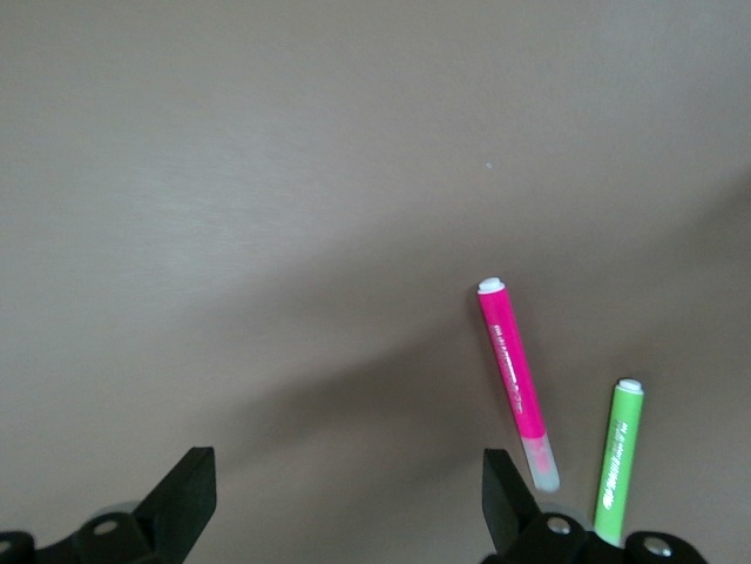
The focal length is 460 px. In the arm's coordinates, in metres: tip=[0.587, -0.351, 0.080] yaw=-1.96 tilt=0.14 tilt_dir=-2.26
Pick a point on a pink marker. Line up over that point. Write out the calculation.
Pink marker: at (491, 293)
Spot straight below the gripper: (339, 378)
Offset right in the image: about 0.085 m
Offset up in the image: about 0.045 m
Image right, in the arm's axes = (cos(yaw), sin(yaw)) = (cos(-1.96), sin(-1.96)) = (-0.379, -0.925)
Image up, in the arm's axes = (-sin(yaw), cos(yaw)) = (0.925, -0.379)
Move = offset right * image right + offset up * image up = 0.085 * (-0.379, -0.925) + 0.045 * (0.925, -0.379) = (0.009, -0.096) m
New position = tip + move = (0.587, -0.351) + (0.009, -0.096) = (0.596, -0.447) m
Length of the move = sqrt(0.009^2 + (-0.096)^2) = 0.096 m
Lined up already (within 0.02 m)? 0.096 >= 0.02, so no
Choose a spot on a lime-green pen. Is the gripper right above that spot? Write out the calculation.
Lime-green pen: at (629, 394)
Spot straight below the gripper: (339, 378)
Offset right in the image: about 0.173 m
Offset up in the image: about -0.020 m
Image right, in the arm's axes = (cos(yaw), sin(yaw)) = (cos(-1.96), sin(-1.96)) = (-0.379, -0.925)
Image up, in the arm's axes = (-sin(yaw), cos(yaw)) = (0.925, -0.379)
Move = offset right * image right + offset up * image up = 0.173 * (-0.379, -0.925) + (-0.020) * (0.925, -0.379) = (-0.084, -0.152) m
New position = tip + move = (0.587, -0.351) + (-0.084, -0.152) = (0.503, -0.503) m
Length of the move = sqrt((-0.084)^2 + (-0.152)^2) = 0.174 m
Lined up (within 0.02 m)? 0.174 >= 0.02, so no
